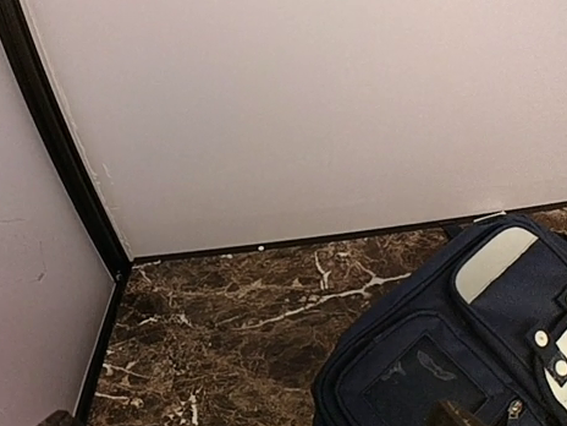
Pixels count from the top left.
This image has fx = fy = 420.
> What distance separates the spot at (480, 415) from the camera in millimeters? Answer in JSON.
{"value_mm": 282}
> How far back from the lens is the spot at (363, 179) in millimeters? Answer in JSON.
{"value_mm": 578}
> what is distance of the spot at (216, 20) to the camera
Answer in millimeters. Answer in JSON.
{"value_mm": 443}
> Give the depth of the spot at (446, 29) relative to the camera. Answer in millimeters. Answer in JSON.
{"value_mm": 452}
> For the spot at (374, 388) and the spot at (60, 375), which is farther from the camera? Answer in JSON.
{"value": "spot at (60, 375)"}
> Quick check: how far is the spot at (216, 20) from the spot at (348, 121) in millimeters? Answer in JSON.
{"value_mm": 207}
